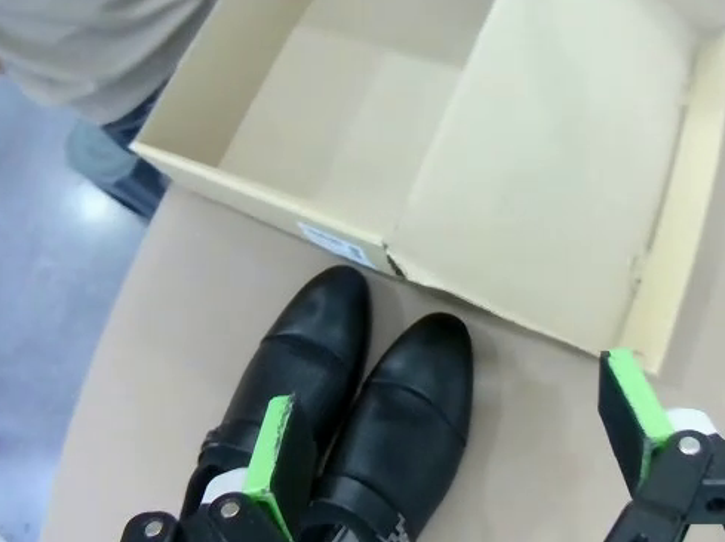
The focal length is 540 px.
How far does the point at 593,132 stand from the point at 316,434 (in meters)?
0.301

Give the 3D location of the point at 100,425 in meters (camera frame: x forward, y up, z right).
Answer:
(0.467, -0.152, -0.255)

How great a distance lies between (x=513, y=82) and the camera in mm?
343

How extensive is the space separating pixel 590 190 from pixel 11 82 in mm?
2432

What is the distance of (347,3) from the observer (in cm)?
49.6

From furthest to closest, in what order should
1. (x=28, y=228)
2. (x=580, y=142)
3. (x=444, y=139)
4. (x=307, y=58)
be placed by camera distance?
(x=28, y=228), (x=307, y=58), (x=580, y=142), (x=444, y=139)

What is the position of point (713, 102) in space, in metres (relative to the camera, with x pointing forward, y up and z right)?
(0.378, 0.142, 0.302)

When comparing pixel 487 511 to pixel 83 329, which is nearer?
pixel 487 511

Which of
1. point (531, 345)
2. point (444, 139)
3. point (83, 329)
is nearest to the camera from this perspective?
point (444, 139)

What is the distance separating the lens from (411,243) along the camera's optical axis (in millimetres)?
321

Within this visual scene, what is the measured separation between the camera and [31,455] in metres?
1.539

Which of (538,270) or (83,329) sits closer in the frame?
(538,270)

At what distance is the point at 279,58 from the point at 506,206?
0.288 m

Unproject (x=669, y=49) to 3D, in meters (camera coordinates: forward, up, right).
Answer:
(0.406, 0.200, 0.280)

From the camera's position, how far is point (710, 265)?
1.276 feet

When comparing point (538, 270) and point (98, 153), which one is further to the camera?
point (98, 153)

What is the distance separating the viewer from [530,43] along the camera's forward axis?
1.136 ft

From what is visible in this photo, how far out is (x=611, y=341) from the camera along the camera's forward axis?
38.7cm

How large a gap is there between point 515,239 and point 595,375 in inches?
5.57

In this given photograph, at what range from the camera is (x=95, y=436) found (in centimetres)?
46.6

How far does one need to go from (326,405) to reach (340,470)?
50 millimetres

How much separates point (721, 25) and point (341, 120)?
0.377m

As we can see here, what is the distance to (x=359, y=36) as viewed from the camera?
48.6 cm
